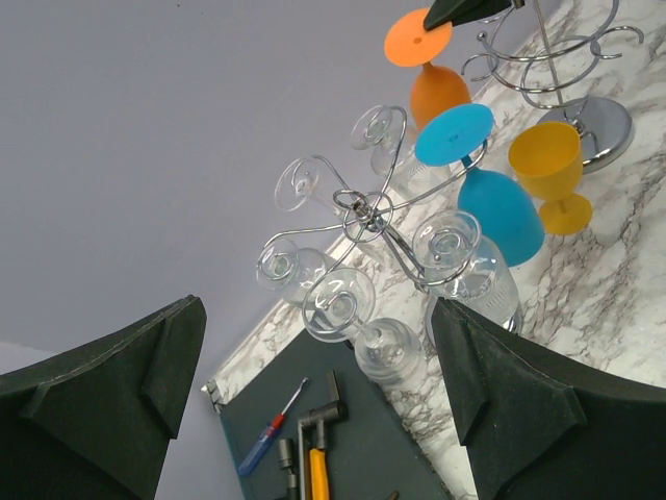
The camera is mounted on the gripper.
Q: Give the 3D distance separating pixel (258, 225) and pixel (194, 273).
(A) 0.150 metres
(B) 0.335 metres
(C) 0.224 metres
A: A
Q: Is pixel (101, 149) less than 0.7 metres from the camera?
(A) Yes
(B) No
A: A
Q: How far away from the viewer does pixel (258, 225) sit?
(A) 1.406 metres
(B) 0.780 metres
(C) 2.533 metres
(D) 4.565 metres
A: B
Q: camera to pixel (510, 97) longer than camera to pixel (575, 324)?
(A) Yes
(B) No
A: A
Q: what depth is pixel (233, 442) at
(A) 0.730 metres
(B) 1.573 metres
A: A
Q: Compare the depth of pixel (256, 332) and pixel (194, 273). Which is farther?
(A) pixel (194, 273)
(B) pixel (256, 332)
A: B
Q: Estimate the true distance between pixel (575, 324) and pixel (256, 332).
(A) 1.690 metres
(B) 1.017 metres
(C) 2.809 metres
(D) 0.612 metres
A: D
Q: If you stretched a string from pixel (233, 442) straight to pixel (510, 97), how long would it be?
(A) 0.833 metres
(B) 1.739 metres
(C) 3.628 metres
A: A
